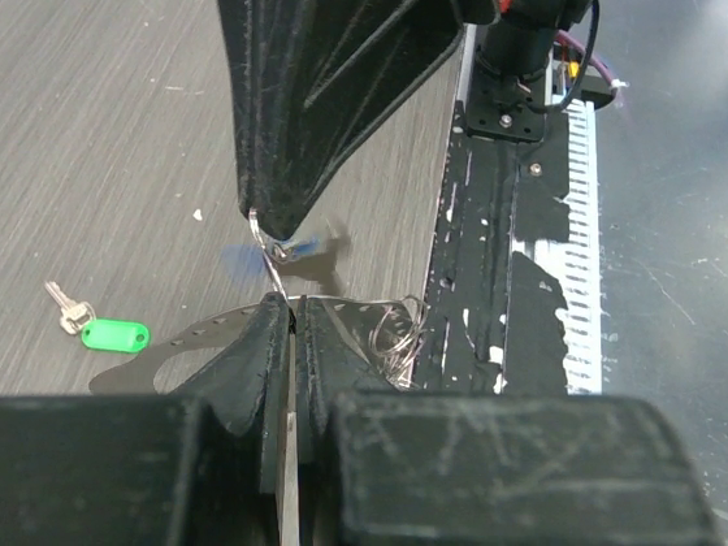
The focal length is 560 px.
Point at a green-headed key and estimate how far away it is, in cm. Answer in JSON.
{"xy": [121, 337], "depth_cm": 40.5}
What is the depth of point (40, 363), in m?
0.398
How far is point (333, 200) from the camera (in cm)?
47.3
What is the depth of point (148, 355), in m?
0.400
